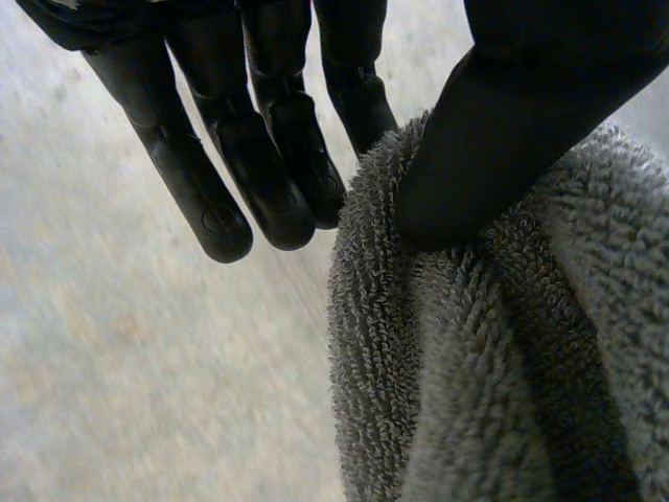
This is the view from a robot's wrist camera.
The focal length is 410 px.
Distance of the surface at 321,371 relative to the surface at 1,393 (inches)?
approximately 16.5 in
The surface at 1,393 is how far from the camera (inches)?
approximately 20.2 in
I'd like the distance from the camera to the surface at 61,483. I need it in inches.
approximately 20.8 in
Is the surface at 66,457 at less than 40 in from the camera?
yes
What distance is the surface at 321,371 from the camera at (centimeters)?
approximately 64.3 cm
